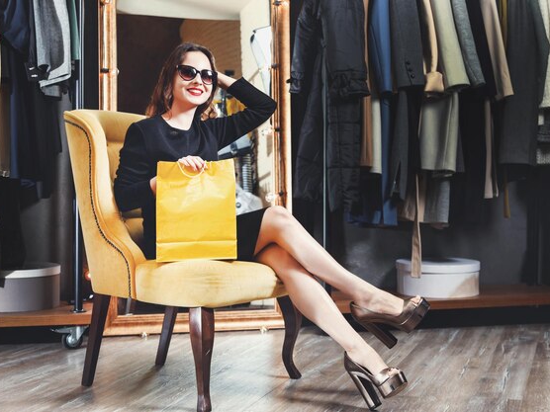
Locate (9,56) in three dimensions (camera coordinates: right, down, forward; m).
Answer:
(-1.09, -0.61, 2.64)

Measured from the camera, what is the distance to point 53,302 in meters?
2.79

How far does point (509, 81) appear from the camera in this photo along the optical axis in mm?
2813

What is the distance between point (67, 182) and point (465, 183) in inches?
74.3

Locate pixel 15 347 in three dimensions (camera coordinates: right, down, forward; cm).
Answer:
(-110, 60, 272)

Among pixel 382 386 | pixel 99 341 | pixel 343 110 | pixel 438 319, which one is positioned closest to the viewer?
pixel 382 386

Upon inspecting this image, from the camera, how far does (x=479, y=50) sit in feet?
9.51

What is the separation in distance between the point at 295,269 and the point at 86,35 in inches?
70.5

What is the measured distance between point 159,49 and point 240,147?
0.57m

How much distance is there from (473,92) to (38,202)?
2.10 meters

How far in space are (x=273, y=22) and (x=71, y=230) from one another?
1.38m

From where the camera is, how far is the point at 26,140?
2.69m

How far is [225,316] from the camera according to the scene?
116 inches

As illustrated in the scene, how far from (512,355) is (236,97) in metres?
1.47

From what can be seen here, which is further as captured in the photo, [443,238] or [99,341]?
[443,238]

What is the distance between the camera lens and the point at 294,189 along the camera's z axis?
288cm

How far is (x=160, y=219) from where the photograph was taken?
1.81 meters

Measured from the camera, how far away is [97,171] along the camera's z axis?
199 centimetres

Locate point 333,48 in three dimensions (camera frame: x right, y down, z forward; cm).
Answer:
(24, -65, 265)

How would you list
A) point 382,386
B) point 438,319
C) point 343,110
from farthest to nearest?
point 438,319, point 343,110, point 382,386

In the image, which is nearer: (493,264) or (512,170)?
(512,170)

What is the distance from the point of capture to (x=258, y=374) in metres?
2.24
